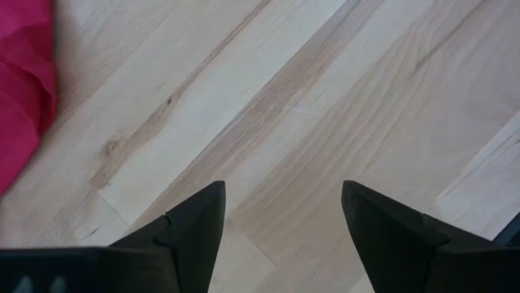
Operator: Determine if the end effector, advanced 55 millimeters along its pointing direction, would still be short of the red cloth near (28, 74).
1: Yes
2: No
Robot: 1
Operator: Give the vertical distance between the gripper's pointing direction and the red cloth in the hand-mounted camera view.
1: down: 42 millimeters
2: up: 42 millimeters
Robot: 2
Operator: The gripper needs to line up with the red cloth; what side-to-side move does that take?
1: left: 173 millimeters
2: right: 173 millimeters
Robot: 1
